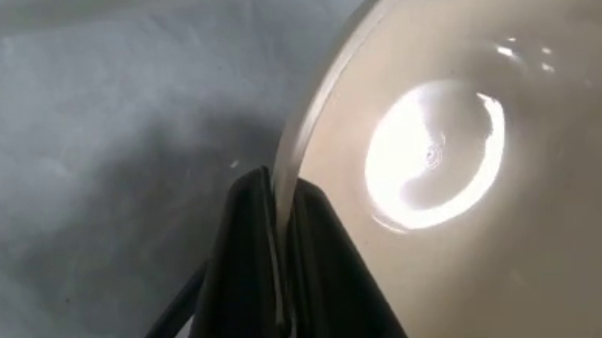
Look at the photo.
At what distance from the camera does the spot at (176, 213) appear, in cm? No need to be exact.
Around 62 cm
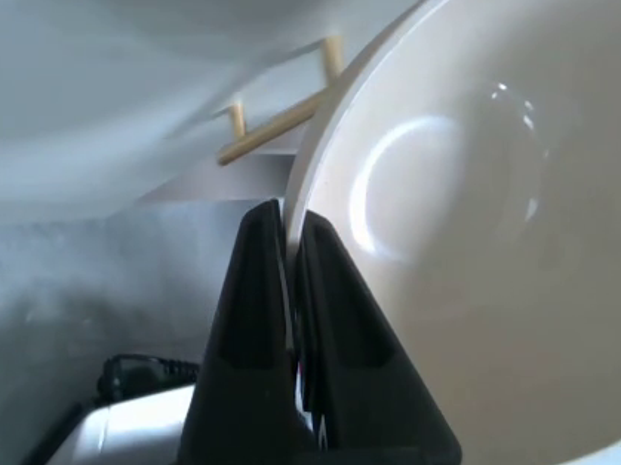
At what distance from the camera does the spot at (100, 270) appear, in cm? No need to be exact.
Around 76 cm
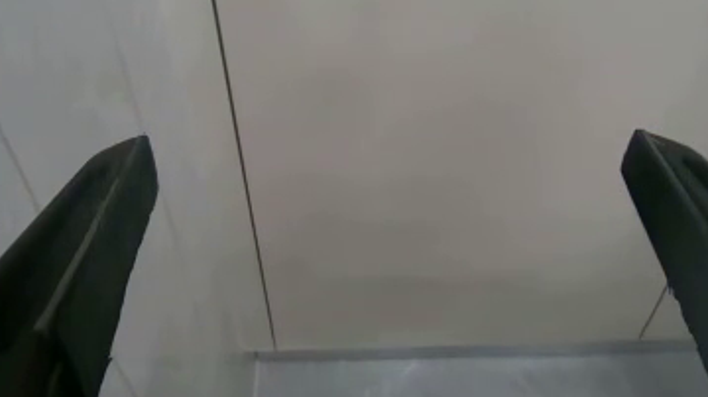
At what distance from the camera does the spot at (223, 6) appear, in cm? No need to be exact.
Around 41 cm
